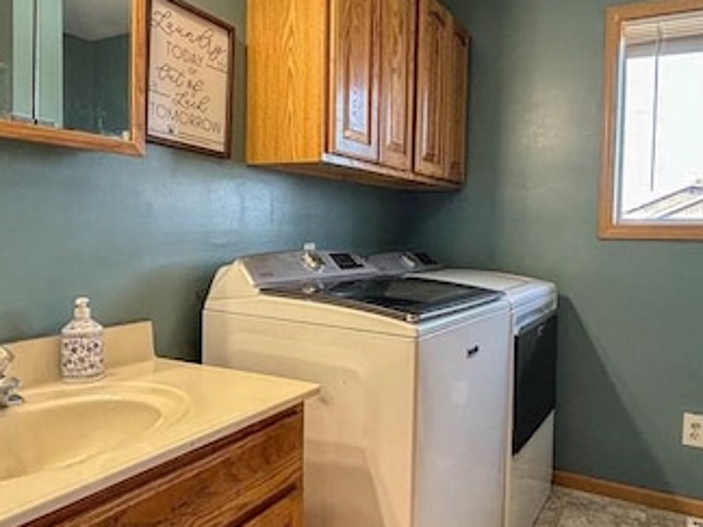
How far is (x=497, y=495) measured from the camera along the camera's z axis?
1767 millimetres

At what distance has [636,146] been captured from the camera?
2.35 m

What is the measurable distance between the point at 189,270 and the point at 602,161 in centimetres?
178

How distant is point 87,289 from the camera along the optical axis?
52.5 inches

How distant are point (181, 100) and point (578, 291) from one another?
1841 mm

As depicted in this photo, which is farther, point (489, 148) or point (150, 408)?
point (489, 148)

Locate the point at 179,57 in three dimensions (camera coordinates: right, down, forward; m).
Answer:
(-0.47, -0.57, 1.52)

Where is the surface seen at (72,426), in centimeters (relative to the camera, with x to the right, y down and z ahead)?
(-55, 32, 111)

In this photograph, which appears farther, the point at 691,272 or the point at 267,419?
the point at 691,272

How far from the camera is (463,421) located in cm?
147

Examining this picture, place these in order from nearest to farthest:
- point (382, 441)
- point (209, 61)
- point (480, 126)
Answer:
point (382, 441) → point (209, 61) → point (480, 126)

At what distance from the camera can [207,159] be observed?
1649 mm

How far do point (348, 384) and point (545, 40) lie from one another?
194 centimetres

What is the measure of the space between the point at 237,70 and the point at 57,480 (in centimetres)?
133

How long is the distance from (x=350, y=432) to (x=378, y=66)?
1.22 meters

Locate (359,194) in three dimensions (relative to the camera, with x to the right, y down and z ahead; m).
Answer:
(0.04, -0.31, 2.42)

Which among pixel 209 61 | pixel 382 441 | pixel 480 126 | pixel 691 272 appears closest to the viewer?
pixel 382 441

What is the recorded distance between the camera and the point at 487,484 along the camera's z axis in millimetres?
1668

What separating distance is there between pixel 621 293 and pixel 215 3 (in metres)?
1.96

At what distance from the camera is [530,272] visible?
2.55m

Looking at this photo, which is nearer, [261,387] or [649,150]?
[261,387]

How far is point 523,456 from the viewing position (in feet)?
6.52

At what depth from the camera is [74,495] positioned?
2.35 feet
